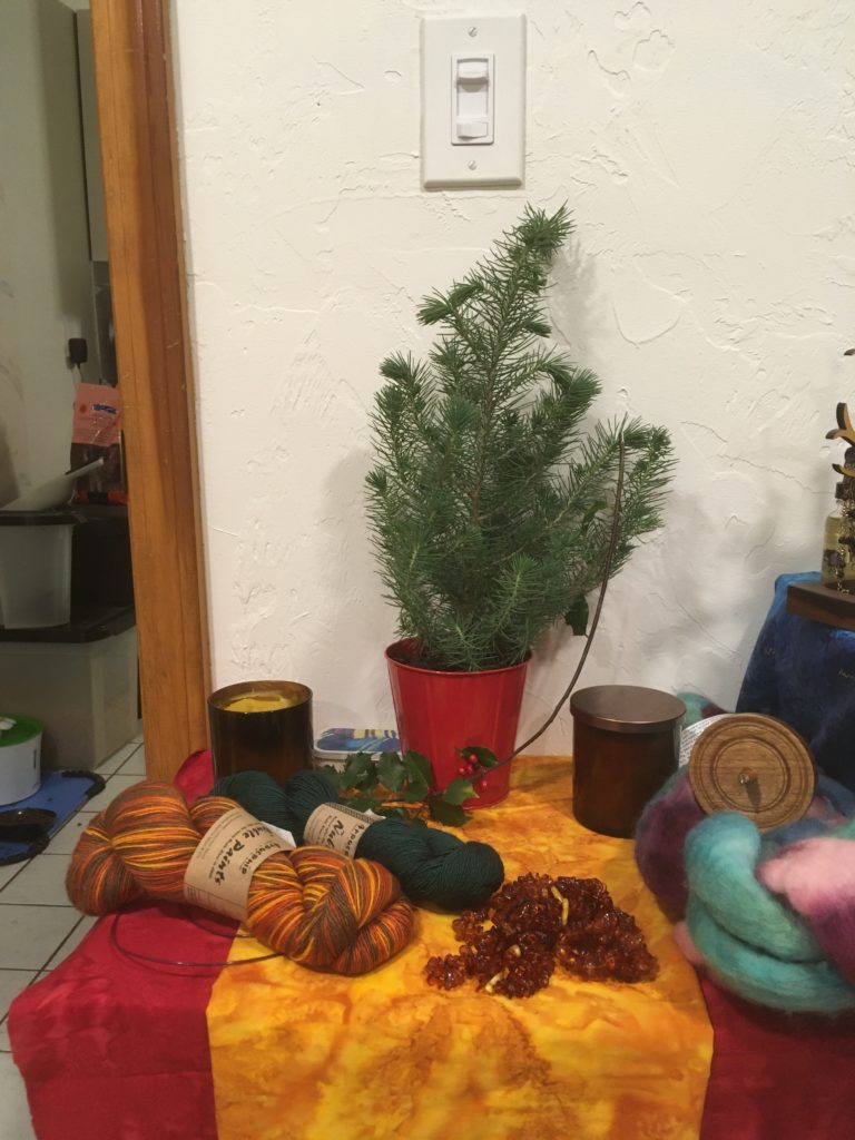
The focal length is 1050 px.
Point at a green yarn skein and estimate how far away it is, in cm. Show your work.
Pixel: (380, 842)
Opposite edges: (223, 777), (495, 890)
Size in the image = sqrt((495 - 223)^2 + (890 - 777)^2) = 295 px
Actual size: about 18.3 cm
Depth = focal length * actual size / size in the image = 1050 * 18.3 / 295 = 65.1 cm
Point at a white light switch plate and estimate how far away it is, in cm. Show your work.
Pixel: (497, 102)
Opposite edges: (472, 185), (474, 16)
Size in the image = sqrt((474 - 472)^2 + (185 - 16)^2) = 169 px
Actual size: about 12.9 cm
Depth = focal length * actual size / size in the image = 1050 * 12.9 / 169 = 80.1 cm
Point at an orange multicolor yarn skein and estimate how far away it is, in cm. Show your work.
Pixel: (278, 898)
Opposite edges: (84, 834), (409, 933)
Size in the image = sqrt((409 - 84)^2 + (933 - 834)^2) = 340 px
Actual size: about 19.8 cm
Depth = focal length * actual size / size in the image = 1050 * 19.8 / 340 = 61.1 cm
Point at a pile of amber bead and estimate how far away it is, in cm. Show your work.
Pixel: (543, 939)
Opposite edges: (428, 961), (637, 930)
Size in the image = sqrt((637 - 428)^2 + (961 - 930)^2) = 211 px
Actual size: about 12.3 cm
Depth = focal length * actual size / size in the image = 1050 * 12.3 / 211 = 61.2 cm
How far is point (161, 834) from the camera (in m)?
0.625
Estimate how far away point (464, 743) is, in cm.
76.7
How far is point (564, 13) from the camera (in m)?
0.787
